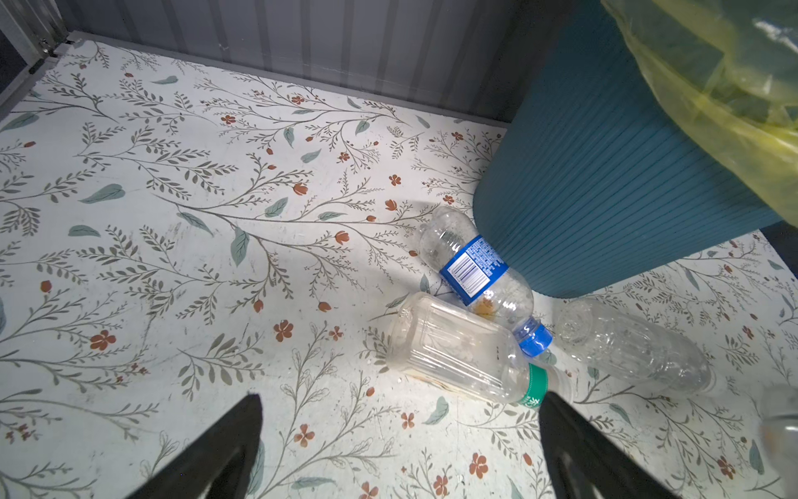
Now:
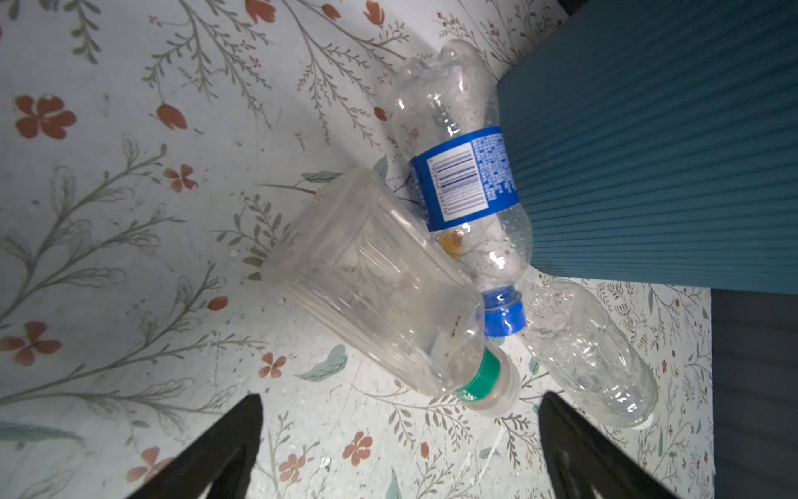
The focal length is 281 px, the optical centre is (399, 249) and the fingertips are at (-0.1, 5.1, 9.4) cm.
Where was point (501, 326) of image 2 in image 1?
[536, 346]
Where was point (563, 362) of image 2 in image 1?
[598, 356]
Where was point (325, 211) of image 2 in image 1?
[405, 320]
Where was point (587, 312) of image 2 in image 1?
[595, 313]
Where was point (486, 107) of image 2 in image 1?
[466, 228]
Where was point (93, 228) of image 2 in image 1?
[311, 372]
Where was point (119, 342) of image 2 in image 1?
[335, 425]
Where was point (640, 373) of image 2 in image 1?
[670, 343]
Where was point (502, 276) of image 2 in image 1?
[522, 314]
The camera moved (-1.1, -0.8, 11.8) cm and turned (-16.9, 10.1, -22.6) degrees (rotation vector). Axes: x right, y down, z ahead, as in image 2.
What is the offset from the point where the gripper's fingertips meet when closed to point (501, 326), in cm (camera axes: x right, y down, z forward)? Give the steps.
In image 1: (536, 346)
Lens distortion: small
Corrected for the turn = (536, 346) rotated by (16.9, -10.1, 22.6) degrees = (447, 288)
Parallax in x = 447 - 501 = -54 px
Pixels from centre = 447 - 399 = 48 px
Depth = (focal length * move right - pixels from centre * move ahead) / parallax = (281 * (-1.1) - 48 * 11.8) / (-54) = (-309.1 - 566.4) / (-54) = -875.5 / (-54) = 16.2 cm
Right of the camera: about 5.9 cm
Down from the camera: about 4.2 cm
Offset = (right, down, depth) - fingertips = (5.9, 4.2, 16.2) - (-0.1, 5.1, 9.4) = (6.0, -0.9, 6.8) cm
Between the fingers? no
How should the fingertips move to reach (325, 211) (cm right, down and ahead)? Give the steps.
In image 1: (405, 320)
Lens distortion: small, but non-square pixels can throw off triangulation
Depth by eye: about 10.5 cm
Right of the camera = (x - centre x) * depth / focal length = (325 - 399) * 10.5 / 281 = -2.8 cm
Down from the camera = (y - centre y) * depth / focal length = (211 - 249) * 10.5 / 281 = -1.4 cm
Offset = (right, down, depth) - fingertips = (-2.8, -1.4, 10.5) - (-0.1, 5.1, 9.4) = (-2.7, -6.5, 1.1) cm
Between the fingers? no
